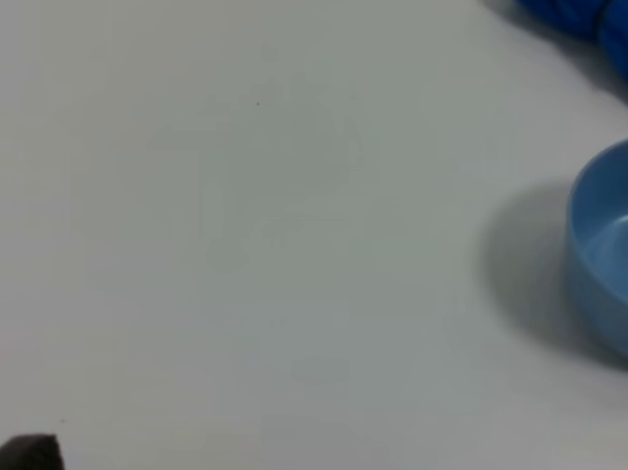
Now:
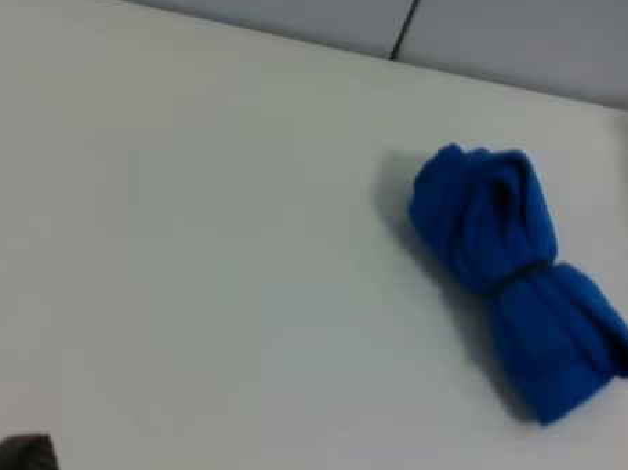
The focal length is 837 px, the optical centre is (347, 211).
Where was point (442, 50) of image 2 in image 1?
out of view
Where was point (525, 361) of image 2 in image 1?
out of view
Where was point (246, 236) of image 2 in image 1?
[375, 43]
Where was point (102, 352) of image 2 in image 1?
[280, 134]
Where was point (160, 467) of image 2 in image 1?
[345, 197]
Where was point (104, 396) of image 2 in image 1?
[288, 161]
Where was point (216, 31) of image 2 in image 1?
out of view
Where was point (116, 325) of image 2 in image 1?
[286, 117]
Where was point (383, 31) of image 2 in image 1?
out of view
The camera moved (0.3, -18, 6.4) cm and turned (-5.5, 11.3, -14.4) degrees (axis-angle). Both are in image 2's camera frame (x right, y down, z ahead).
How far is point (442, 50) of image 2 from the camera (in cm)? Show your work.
In image 1: out of view, so can't triangulate
Depth: about 57.4 cm
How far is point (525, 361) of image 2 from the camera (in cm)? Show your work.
In image 1: out of view, so can't triangulate
Depth: about 43.4 cm
